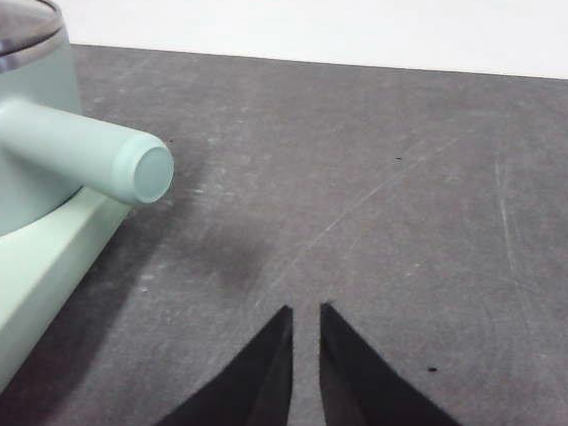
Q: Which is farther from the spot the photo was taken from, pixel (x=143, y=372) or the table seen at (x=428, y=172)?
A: table seen at (x=428, y=172)
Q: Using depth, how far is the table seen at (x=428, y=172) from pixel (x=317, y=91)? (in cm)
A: 22.1
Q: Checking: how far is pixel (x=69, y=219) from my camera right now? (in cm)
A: 25.4
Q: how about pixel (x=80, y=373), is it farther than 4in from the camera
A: yes
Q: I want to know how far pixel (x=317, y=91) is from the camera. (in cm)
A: 58.0
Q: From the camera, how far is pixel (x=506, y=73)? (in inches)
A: 25.4
